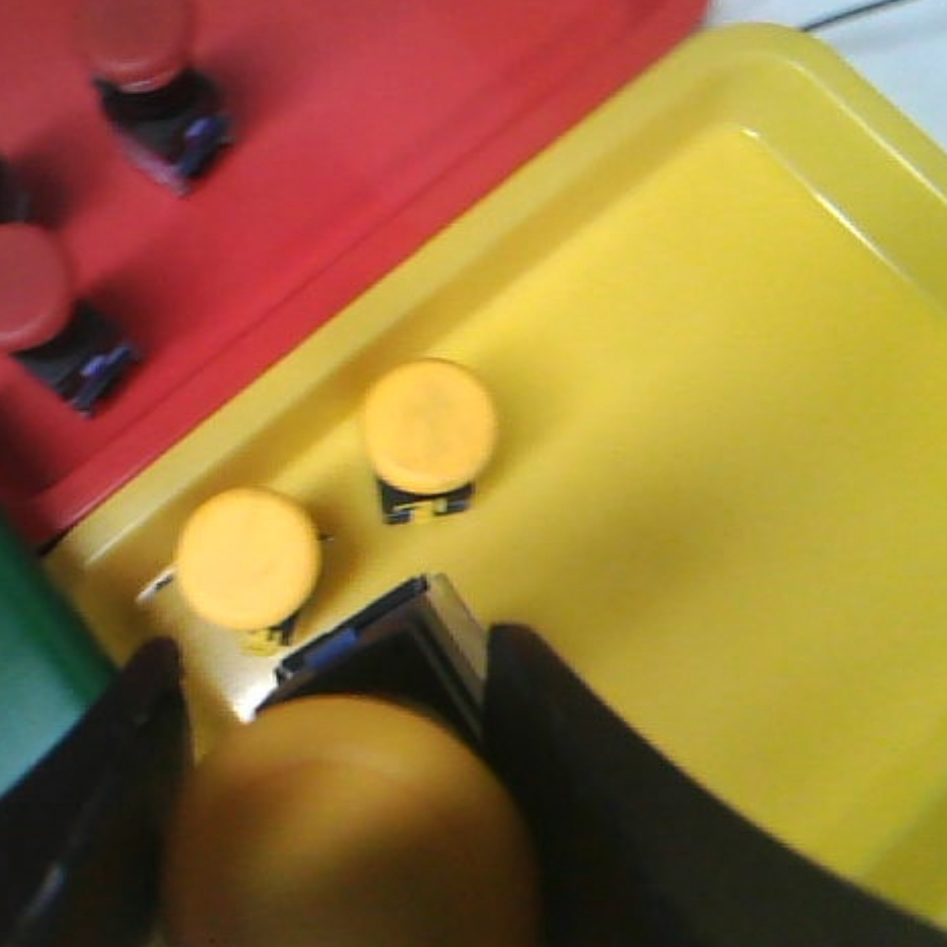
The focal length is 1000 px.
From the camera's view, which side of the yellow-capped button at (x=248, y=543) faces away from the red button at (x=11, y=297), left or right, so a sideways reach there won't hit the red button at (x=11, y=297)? right
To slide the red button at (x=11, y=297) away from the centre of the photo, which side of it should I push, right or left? right
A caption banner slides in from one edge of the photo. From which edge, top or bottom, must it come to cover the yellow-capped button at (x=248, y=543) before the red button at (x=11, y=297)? bottom
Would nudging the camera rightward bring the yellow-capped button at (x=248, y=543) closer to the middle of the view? no
